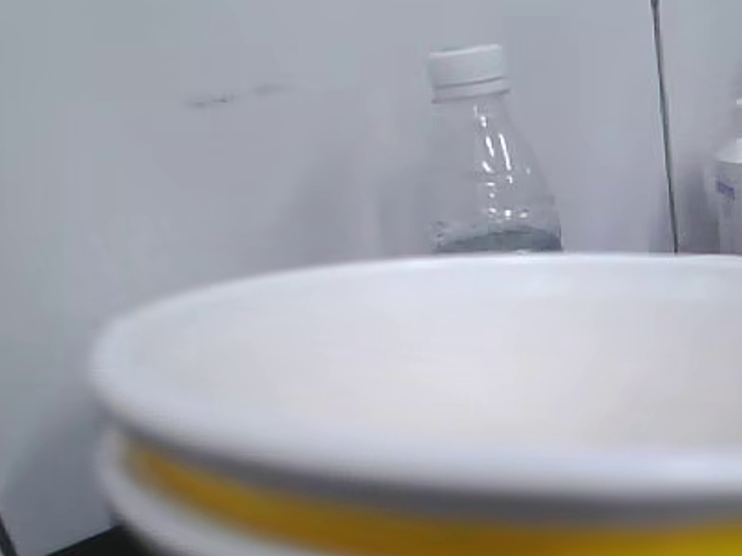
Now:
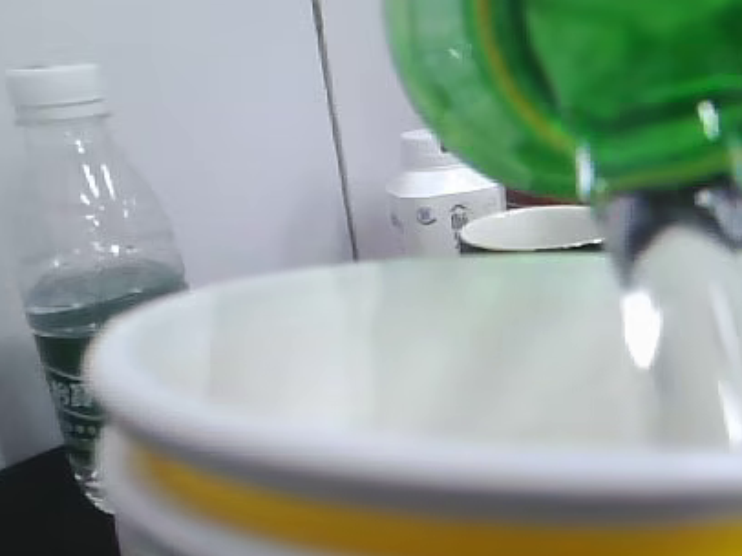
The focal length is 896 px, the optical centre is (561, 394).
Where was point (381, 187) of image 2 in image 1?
[706, 155]
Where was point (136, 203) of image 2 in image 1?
[529, 171]
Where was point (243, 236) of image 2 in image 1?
[580, 205]
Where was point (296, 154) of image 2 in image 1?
[630, 126]
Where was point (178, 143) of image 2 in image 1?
[534, 118]
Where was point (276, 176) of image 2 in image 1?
[611, 147]
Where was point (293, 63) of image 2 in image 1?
[633, 37]
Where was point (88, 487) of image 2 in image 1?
hidden
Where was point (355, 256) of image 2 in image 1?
[673, 224]
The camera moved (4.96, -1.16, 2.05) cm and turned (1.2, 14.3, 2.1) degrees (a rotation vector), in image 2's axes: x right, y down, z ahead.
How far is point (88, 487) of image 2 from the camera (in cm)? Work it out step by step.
Same point in image 1: hidden, so can't triangulate
Depth by eye ≈ 36.0 cm
